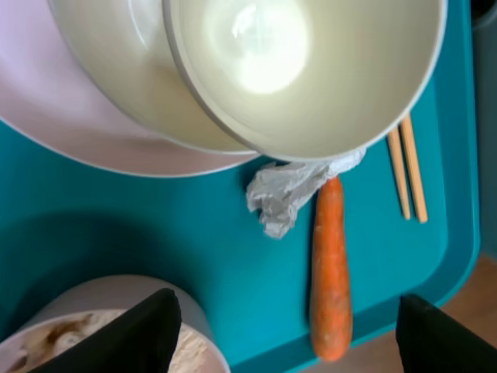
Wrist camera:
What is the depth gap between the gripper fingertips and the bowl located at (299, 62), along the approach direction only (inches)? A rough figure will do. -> Roughly 4 in.
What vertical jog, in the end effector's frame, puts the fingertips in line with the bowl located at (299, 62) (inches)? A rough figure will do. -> The up/down move of the end effector in its own frame that lines it up with the bowl located at (299, 62) is 2 in up.
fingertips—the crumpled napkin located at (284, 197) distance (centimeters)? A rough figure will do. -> 7 cm, roughly.
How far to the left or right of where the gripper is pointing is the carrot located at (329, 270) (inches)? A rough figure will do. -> Roughly 1 in right for the carrot located at (329, 270).
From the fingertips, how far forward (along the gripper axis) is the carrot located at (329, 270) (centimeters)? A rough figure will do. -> 9 cm in the pointing direction.
